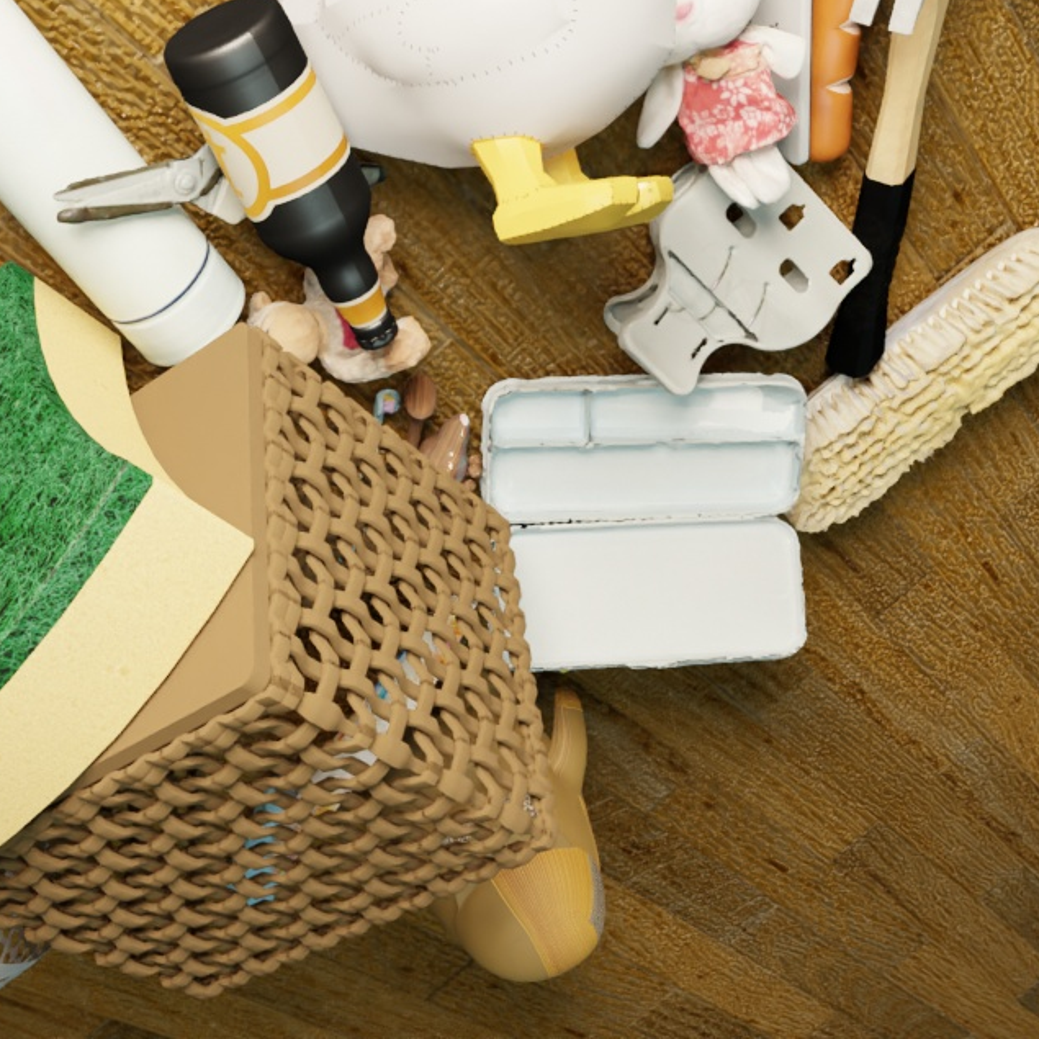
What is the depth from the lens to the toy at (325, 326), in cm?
81.7
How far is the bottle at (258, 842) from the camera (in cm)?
106.1
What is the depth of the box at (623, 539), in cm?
94.4
